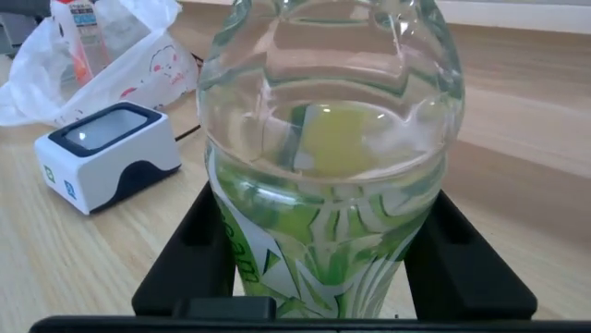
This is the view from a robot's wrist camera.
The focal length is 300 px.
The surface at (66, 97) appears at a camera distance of twenty-two inches.
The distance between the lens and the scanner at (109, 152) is twelve inches.
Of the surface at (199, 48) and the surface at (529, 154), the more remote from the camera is the surface at (199, 48).
